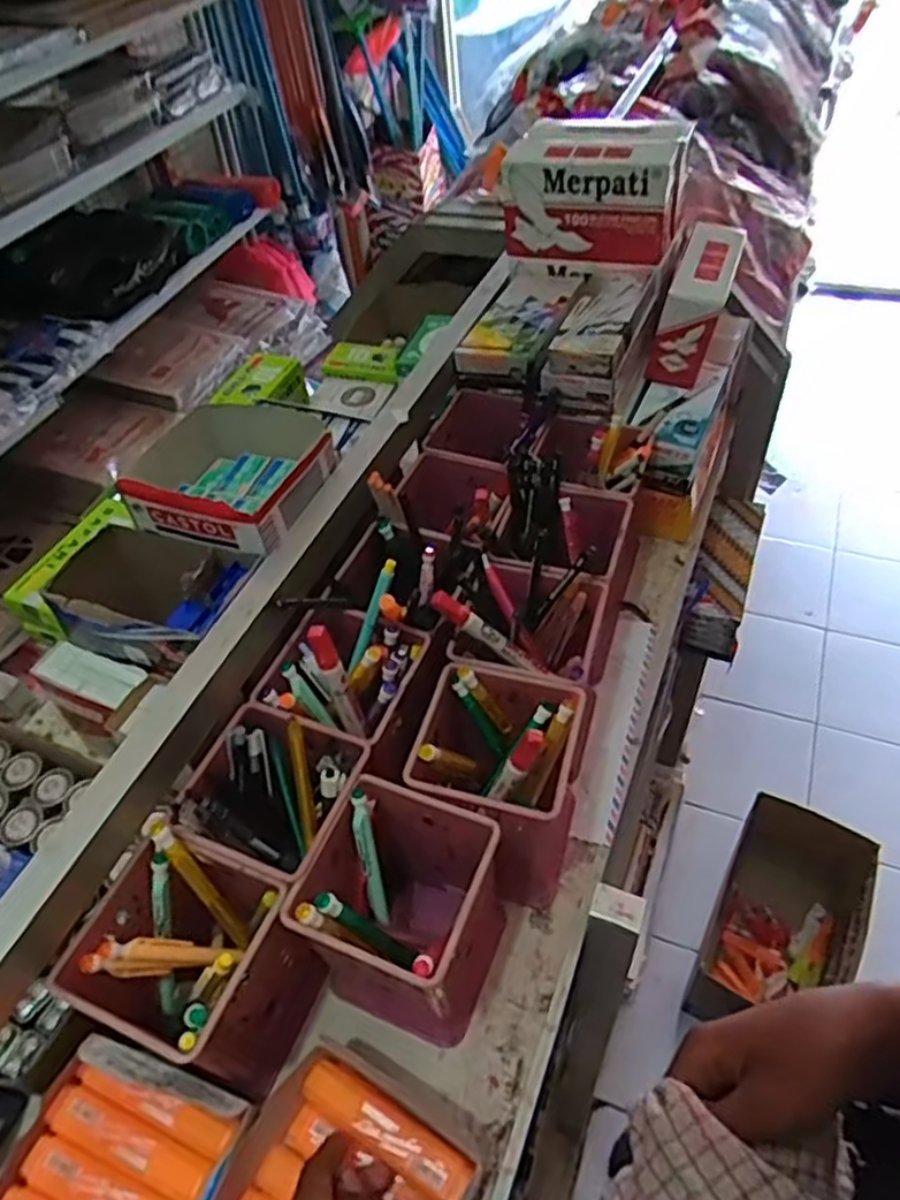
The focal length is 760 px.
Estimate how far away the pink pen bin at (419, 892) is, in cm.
48.3
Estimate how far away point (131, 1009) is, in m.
0.41
